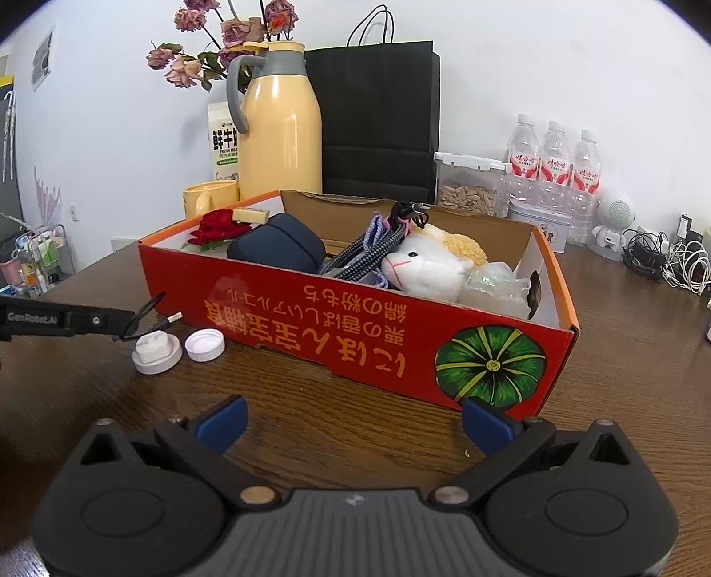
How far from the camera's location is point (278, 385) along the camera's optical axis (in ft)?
0.67

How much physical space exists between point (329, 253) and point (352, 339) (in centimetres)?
23.1

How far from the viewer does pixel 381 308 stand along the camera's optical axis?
17.0 cm

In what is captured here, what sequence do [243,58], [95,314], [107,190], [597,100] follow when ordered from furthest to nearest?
[107,190] > [597,100] > [243,58] > [95,314]

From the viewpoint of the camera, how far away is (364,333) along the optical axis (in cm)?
18.3

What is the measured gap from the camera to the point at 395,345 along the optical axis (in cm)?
17.9

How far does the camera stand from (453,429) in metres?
0.17

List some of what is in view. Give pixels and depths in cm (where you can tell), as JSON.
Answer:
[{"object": "white plush animal", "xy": [427, 266], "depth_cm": 22.4}, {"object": "bottle cap", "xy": [205, 345], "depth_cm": 22.1}, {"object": "dark blue case", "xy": [278, 249], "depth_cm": 26.3}, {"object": "crumpled clear wrapper", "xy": [496, 284]}, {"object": "small cream block", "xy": [251, 215], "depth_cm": 27.9}]

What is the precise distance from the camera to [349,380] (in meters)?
0.21

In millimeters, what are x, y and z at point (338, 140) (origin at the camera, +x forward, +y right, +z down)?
(533, -33, -326)

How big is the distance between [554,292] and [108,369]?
32.9 centimetres

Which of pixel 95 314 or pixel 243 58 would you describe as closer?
pixel 95 314

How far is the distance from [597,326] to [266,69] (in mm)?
552

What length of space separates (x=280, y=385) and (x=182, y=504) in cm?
15.8

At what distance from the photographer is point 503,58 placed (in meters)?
0.43

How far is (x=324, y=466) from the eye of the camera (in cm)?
15.5

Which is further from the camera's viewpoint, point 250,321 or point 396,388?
point 250,321

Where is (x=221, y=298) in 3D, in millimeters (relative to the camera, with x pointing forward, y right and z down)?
(219, -95, -16)
